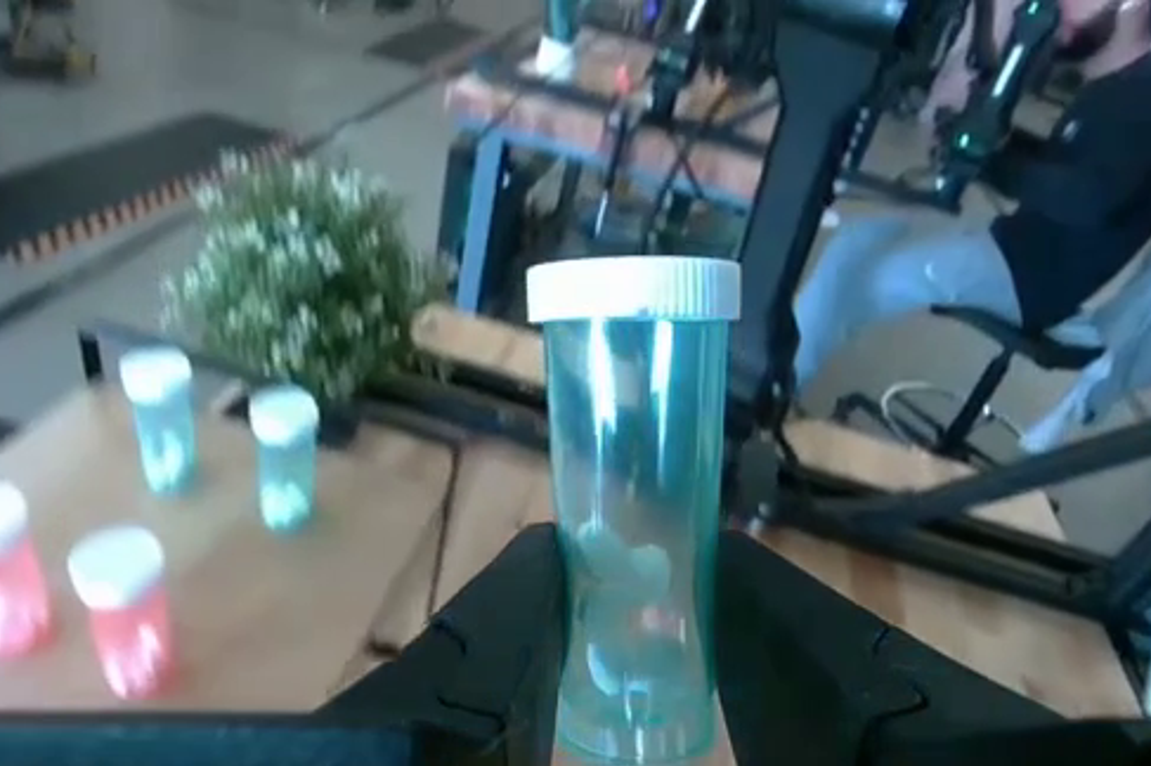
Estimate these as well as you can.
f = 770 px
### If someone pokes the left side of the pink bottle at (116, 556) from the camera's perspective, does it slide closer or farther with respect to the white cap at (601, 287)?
closer

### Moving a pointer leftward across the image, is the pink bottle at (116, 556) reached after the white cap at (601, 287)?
yes

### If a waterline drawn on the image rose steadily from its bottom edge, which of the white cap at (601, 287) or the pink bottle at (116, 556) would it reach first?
the pink bottle

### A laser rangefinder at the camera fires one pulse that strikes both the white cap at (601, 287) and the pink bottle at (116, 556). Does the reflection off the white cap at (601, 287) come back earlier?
yes

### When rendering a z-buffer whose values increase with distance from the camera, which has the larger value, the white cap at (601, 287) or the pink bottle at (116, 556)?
the pink bottle

